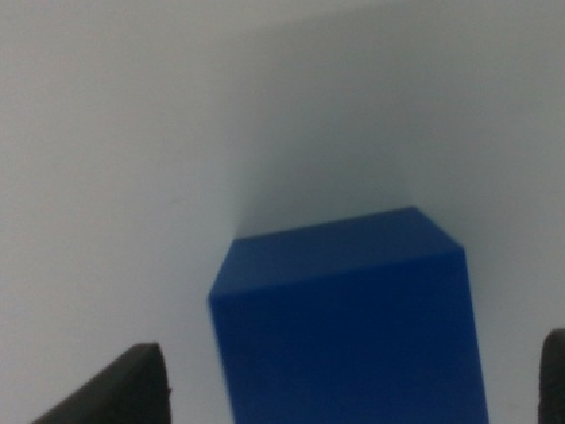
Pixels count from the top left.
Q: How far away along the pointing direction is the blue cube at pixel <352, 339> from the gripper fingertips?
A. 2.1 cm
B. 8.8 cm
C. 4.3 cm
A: A
